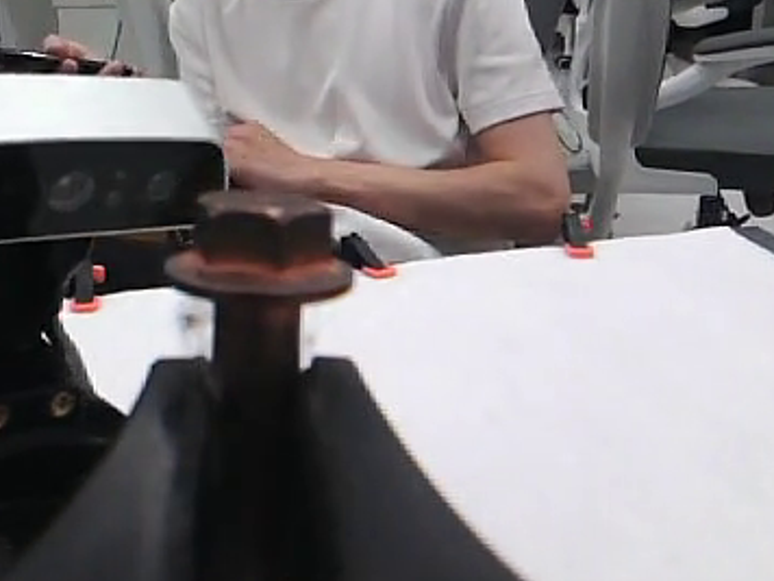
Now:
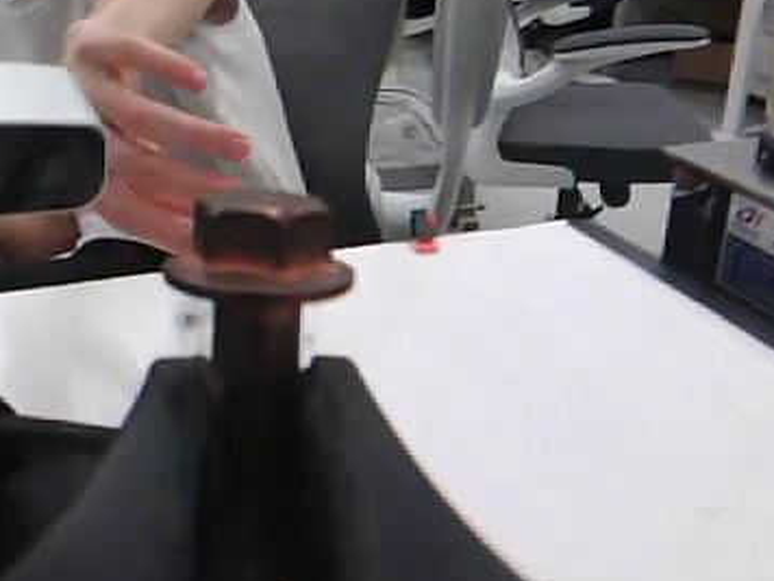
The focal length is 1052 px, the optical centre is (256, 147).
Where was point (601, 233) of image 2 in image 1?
[769, 240]
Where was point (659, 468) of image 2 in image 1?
out of view
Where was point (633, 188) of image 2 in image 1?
out of view
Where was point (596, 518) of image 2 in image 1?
out of view
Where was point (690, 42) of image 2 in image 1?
out of view
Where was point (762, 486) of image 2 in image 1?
out of view
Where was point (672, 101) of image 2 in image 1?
out of view
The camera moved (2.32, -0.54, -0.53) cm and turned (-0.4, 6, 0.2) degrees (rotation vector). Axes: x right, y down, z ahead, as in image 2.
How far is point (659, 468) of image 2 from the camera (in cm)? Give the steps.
Same point in image 1: out of view, so can't triangulate
Depth: about 49.5 cm
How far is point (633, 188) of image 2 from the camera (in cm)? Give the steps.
Same point in image 1: out of view, so can't triangulate
Depth: about 197.4 cm
